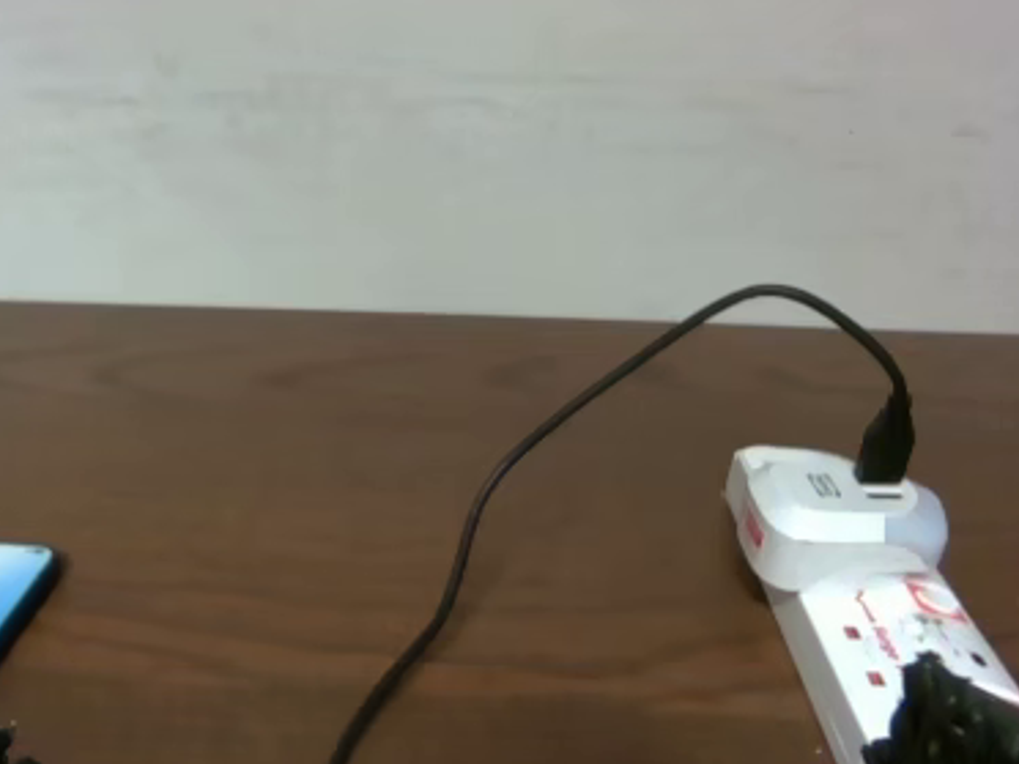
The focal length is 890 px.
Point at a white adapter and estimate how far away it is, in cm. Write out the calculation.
Location: (842, 538)
Opposite edges: (798, 671), (957, 603)
Apparent size = √((957 − 798)² + (671 − 603)²) = 173 px
Actual size ≈ 6.1 cm
Distance from the camera = focal length × actual size / apparent size = 890 × 6.1 / 173 = 31.4 cm
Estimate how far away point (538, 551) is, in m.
0.392
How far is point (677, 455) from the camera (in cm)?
46.1
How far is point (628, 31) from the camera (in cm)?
51.0
